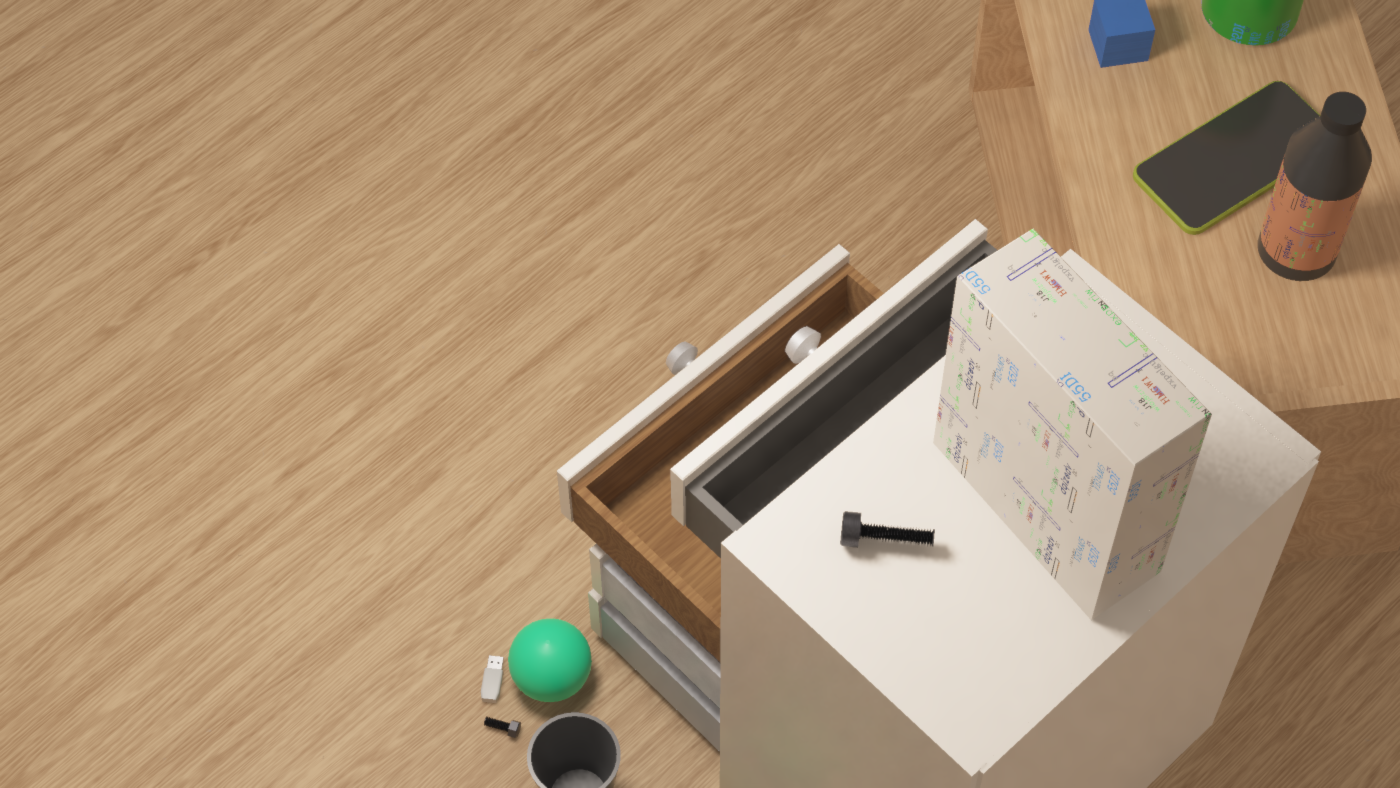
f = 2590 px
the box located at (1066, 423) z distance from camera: 5.0ft
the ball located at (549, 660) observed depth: 6.7ft
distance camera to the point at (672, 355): 6.5ft
